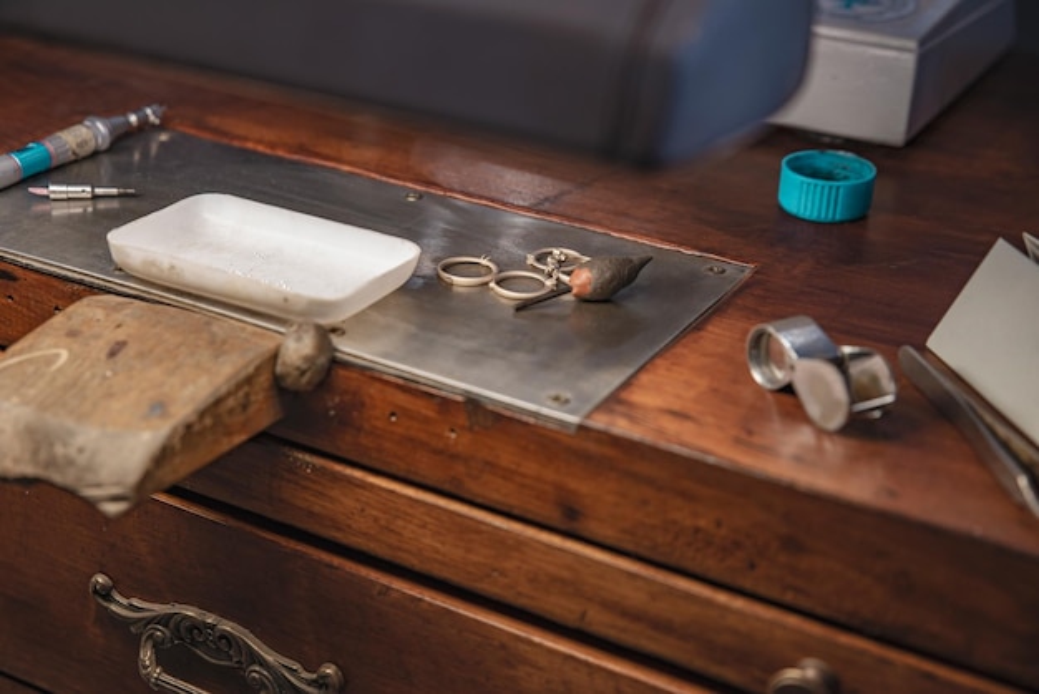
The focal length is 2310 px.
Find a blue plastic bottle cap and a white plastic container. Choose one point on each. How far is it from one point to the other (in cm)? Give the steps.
Blue plastic bottle cap: pixel (827, 185), depth ≈ 88.5 cm
White plastic container: pixel (264, 256), depth ≈ 84.7 cm
Difference across the image ≈ 21.3 cm
Depth difference = 88.5 − 84.7 = 3.8 cm
Distance = √(difference across the image² + depth difference²) = √(21.3² + 3.8²) = 21.6 cm
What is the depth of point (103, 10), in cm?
66.5
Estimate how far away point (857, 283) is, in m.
0.844
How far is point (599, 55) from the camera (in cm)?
61.2
